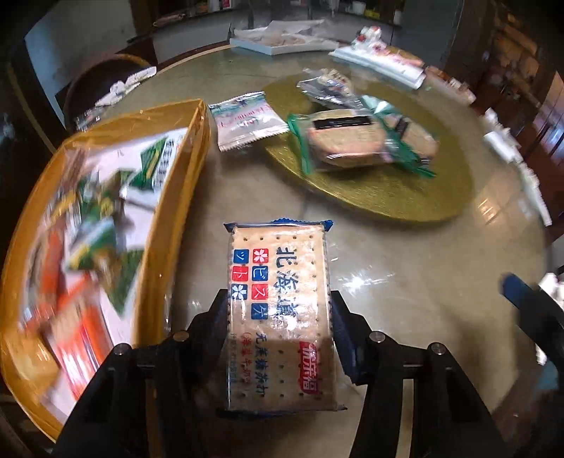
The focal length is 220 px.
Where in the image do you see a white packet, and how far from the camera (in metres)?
[247, 120], 0.181 metres

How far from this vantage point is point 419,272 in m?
0.16

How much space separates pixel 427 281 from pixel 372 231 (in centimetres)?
6.7

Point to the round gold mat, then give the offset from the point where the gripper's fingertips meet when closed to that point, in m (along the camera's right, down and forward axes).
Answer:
(405, 197), offset (0.115, -0.072, 0.042)

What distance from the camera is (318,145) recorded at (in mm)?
164

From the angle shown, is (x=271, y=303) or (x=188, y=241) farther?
(x=188, y=241)

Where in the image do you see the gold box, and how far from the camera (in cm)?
(176, 197), 12.6 cm

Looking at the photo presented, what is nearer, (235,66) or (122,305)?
(122,305)

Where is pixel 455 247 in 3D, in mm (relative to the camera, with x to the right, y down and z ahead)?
(177, 9, 165)

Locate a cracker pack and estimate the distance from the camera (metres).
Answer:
[280, 317], 0.096 metres

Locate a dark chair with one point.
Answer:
[99,81]

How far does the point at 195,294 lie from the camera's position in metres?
0.15

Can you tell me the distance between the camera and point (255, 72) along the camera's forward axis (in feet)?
1.01

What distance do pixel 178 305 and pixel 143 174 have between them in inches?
4.15

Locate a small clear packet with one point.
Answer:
(328, 88)

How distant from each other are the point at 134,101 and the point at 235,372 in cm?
47.3

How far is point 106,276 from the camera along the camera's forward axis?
11.2cm

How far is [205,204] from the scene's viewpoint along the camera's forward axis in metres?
0.18

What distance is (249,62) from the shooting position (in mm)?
342

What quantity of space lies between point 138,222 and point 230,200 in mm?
82

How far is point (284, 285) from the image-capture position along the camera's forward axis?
104 millimetres

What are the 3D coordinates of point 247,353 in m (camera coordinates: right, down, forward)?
(-0.014, 0.052, 0.088)

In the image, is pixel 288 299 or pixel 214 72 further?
pixel 214 72
